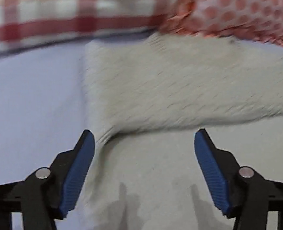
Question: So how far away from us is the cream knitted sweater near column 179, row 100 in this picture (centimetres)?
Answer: 24.8 centimetres.

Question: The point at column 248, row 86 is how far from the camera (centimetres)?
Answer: 28.6 centimetres.

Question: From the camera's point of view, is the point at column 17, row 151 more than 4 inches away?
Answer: Yep.

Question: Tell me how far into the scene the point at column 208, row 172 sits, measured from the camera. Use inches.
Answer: 3.8 inches.

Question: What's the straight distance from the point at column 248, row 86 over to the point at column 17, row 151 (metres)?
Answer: 0.334 metres.

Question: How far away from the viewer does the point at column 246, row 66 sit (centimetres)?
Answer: 33.2 centimetres.

